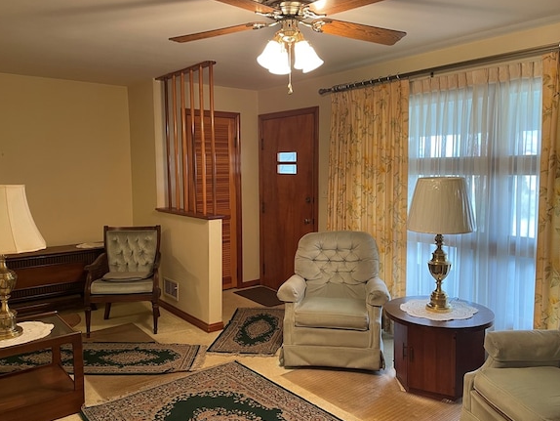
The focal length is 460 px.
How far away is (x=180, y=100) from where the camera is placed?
4.97m

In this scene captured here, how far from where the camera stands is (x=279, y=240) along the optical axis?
541 cm

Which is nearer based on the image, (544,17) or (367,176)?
(544,17)

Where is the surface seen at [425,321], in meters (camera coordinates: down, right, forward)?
(0.69, 0.91, 2.87)

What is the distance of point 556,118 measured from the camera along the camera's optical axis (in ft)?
9.43

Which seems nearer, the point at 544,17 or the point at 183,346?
the point at 544,17

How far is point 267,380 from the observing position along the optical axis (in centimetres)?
316

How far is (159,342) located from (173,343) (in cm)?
12

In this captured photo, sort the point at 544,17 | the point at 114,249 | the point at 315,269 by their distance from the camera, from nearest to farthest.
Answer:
1. the point at 544,17
2. the point at 315,269
3. the point at 114,249

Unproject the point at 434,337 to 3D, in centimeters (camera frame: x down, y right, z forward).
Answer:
(79, 96, 286)

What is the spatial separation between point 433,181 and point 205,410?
6.54 feet

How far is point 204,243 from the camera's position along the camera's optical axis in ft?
13.6

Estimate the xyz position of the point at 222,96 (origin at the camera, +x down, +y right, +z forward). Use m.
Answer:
(-1.32, -0.66, 5.32)

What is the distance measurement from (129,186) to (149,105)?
1.06 metres

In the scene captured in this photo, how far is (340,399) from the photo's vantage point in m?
2.92

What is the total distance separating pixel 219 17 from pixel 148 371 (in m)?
2.45

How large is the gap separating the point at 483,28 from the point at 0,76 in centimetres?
434

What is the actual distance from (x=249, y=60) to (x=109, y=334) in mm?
2692

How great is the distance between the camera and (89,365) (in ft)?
11.2

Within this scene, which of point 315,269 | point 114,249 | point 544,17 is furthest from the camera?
point 114,249

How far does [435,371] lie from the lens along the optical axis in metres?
2.87

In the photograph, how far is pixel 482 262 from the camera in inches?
134

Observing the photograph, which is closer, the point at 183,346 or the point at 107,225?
the point at 183,346
